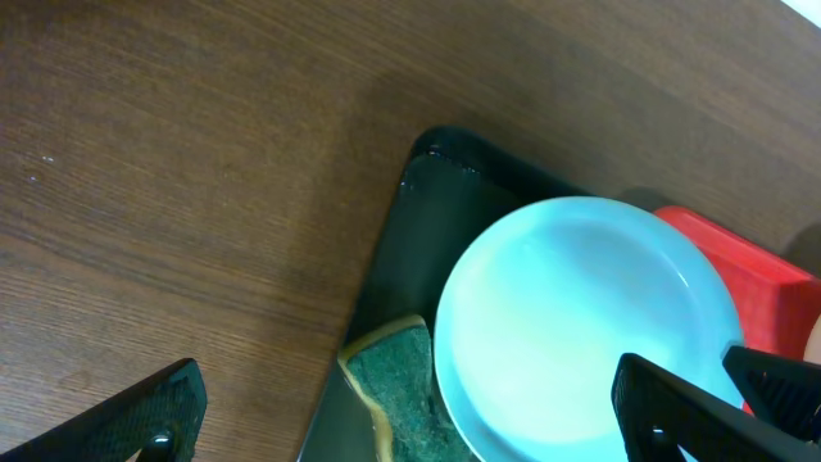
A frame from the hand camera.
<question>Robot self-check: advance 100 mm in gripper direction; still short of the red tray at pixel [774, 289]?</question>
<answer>Yes</answer>
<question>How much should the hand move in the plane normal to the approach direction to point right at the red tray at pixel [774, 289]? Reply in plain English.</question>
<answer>To line the gripper up with the red tray at pixel [774, 289] in its own frame, it should move 326 mm right and 137 mm down.</answer>
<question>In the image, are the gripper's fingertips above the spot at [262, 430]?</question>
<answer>Yes.</answer>
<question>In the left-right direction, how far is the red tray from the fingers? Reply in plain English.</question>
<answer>The off-center distance of the red tray from the gripper centerline is 326 mm right.</answer>
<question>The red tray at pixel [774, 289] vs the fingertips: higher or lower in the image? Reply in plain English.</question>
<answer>The red tray at pixel [774, 289] is higher in the image.</answer>
